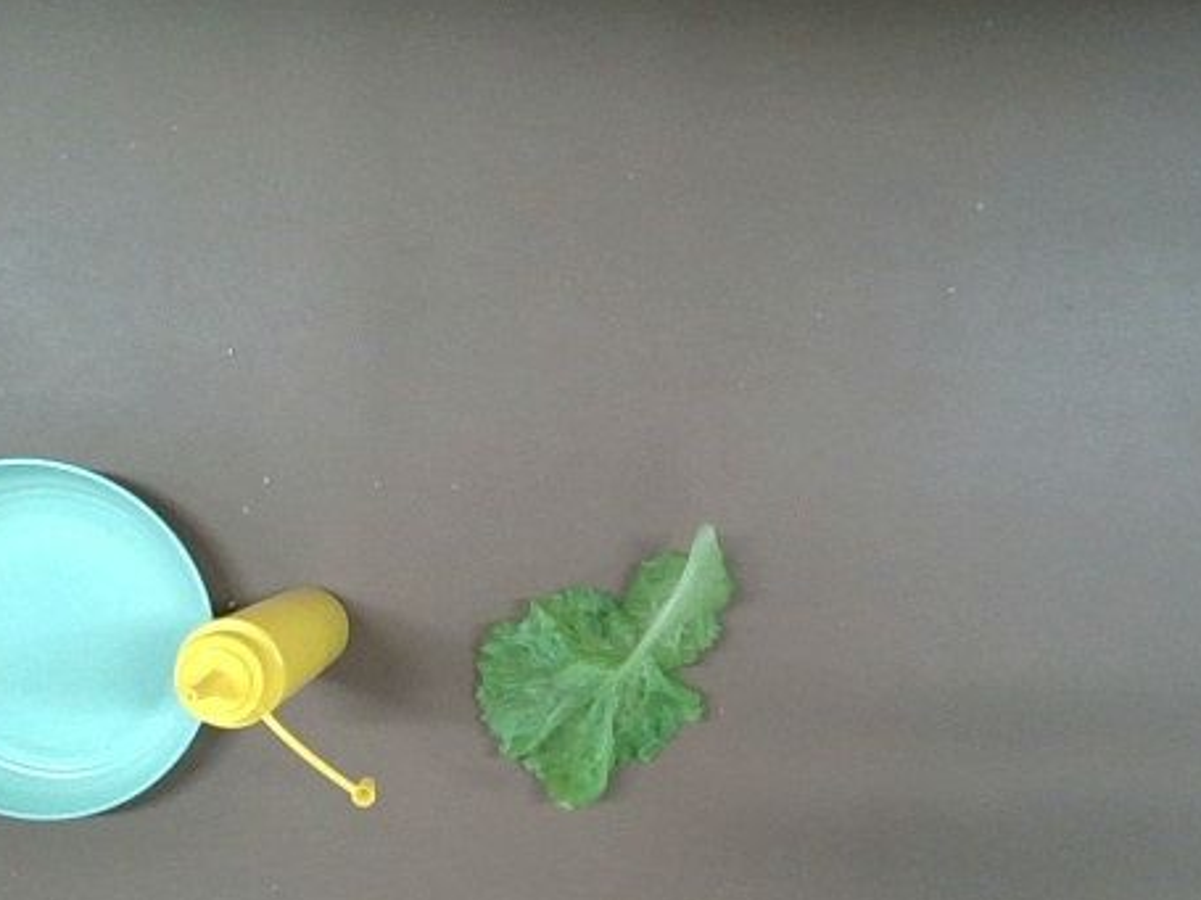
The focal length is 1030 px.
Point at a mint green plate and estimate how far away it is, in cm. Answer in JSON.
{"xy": [11, 640], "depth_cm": 56.8}
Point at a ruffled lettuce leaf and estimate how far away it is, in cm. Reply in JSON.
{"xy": [608, 666], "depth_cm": 55.6}
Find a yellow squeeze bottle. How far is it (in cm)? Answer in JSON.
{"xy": [259, 666], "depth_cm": 42.4}
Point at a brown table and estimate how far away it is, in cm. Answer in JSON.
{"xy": [822, 267], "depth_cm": 54.8}
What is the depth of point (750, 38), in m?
0.533
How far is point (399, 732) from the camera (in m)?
0.581
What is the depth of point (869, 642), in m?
0.574
